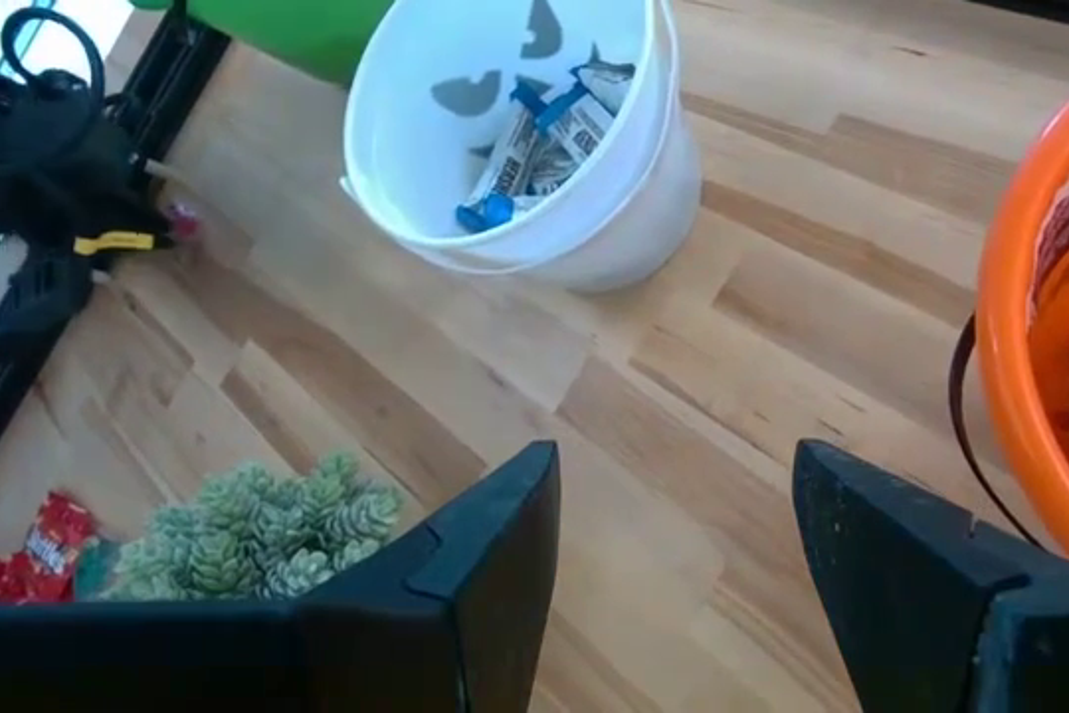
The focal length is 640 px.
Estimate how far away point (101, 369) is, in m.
0.526
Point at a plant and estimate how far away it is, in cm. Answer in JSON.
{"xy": [268, 533], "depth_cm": 25.6}
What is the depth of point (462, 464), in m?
0.362
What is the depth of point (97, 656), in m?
0.035
